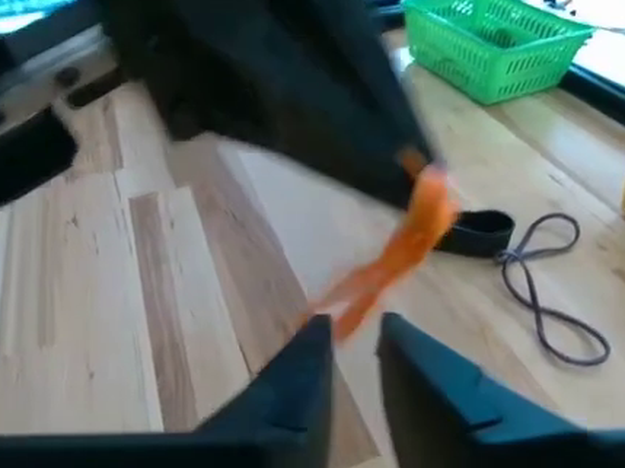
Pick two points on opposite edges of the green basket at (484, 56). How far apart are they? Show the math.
True span ≈ 16.1 cm
Opposite edges: (405, 13), (562, 75)
Span in pixels = √((562 − 405)² + (75 − 13)²) = 169 px
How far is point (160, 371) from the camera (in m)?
0.238
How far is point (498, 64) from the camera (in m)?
0.391
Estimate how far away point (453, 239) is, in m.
0.289
